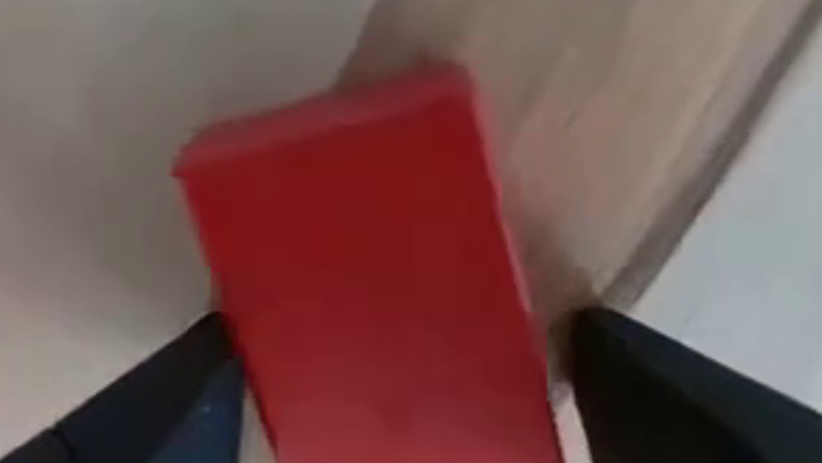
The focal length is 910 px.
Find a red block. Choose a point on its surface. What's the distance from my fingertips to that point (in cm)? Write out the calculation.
Where the fingertips would meet: at (427, 346), depth ≈ 10.9 cm
Red block: at (338, 186), depth ≈ 8.7 cm
Ahead = object depth − fingertip depth = 8.7 − 10.9 = -2.2 cm
Right of the fingertips ≈ -1.1 cm
Down from the fingertips ≈ -1.9 cm
Total distance = √(ahead² + right² + down²) = √((-2.2)² + (-1.1)² + (-1.9)²) = 3.1 cm
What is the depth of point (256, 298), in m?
0.090
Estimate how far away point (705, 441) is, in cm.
7.6
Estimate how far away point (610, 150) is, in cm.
9.6
